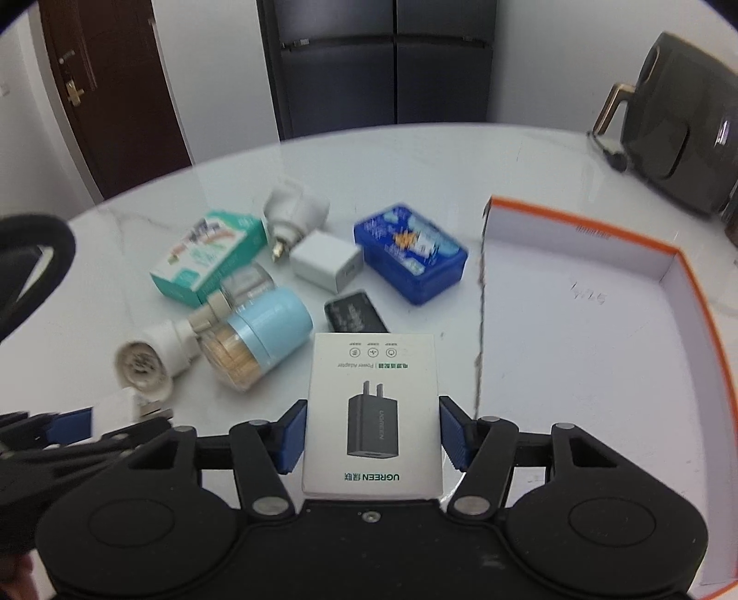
Estimate how far the dark fridge at <377, 60> lies from the white UGREEN power adapter box at <373, 416> in the physical scene. Report lengths in inches. Format: JSON
Answer: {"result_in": 50.3}
If you stretched a string from pixel <218, 165> straight to the orange-rimmed white box at <599, 323>, how long would it be? Report lengths in inches. Format: JSON
Answer: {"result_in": 21.3}
how far away is the dark fridge at <377, 60> from the camera in this shot
Report lengths in inches. Format: JSON
Answer: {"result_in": 37.9}
Checking: how far is the white UGREEN power adapter box at <373, 416> from my camera right now? Report lengths in inches. Format: JSON
Answer: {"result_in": 5.0}
How much further from the lens than pixel <218, 165> is pixel <392, 104>? Report lengths in inches. Format: JSON
Answer: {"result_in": 26.0}
Estimate depth: the orange-rimmed white box at <599, 323>. Report lengths in inches. Format: JSON
Answer: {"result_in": 10.0}
distance from camera to pixel <312, 543>? Report lengths in inches. Format: JSON
Answer: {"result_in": 1.9}
